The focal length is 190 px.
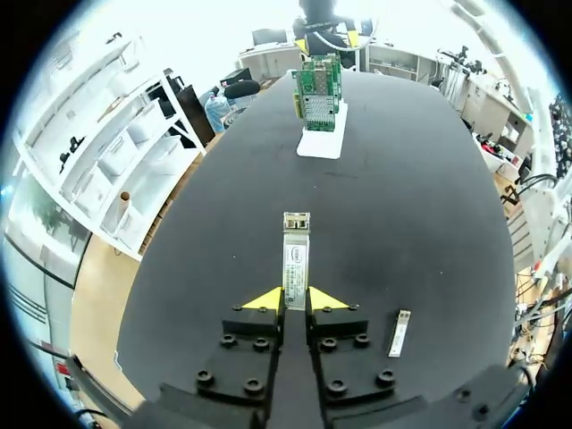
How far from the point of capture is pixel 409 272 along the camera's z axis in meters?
0.20

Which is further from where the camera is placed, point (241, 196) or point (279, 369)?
point (241, 196)

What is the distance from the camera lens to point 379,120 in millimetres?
374

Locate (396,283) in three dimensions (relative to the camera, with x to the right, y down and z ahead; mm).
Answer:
(125, 80, 197)

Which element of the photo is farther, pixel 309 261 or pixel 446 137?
pixel 446 137

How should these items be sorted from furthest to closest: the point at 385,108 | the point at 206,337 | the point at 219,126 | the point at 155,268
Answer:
the point at 219,126 → the point at 385,108 → the point at 155,268 → the point at 206,337

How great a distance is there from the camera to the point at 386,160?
0.30 m

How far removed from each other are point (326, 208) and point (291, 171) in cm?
9.8

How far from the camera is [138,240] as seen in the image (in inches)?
41.86

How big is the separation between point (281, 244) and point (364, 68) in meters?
2.63

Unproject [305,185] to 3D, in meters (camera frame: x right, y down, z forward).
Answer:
(0.017, -0.053, 0.297)

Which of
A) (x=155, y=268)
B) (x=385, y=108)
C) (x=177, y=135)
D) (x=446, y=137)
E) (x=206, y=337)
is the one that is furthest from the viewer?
(x=177, y=135)

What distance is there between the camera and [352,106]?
0.42m

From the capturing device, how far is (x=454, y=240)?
0.672 feet

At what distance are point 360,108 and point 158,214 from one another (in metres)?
1.61

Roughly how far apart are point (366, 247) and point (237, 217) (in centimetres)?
19.5

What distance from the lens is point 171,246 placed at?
274 millimetres

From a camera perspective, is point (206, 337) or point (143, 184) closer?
point (206, 337)

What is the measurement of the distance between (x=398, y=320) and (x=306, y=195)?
0.22 metres

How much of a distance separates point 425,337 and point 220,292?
272mm

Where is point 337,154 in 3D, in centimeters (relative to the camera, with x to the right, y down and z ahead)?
(7.8, -11.8, 32.4)

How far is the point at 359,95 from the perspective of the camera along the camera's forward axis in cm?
45.9

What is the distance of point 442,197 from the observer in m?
0.24
